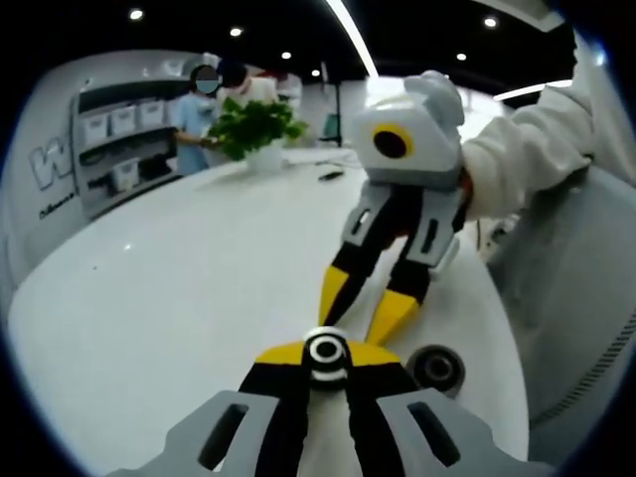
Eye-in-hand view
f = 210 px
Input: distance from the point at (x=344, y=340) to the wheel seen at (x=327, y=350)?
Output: Approximately 1.4 cm.
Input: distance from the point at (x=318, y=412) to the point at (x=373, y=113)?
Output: Approximately 18.9 cm.
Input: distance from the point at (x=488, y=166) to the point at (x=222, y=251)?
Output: Approximately 33.3 cm.
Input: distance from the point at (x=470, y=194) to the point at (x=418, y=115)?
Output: Approximately 10.0 cm.
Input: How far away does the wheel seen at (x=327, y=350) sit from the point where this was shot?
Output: I'd say 12.0 cm.
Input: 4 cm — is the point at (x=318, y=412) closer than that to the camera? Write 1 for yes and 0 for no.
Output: 0
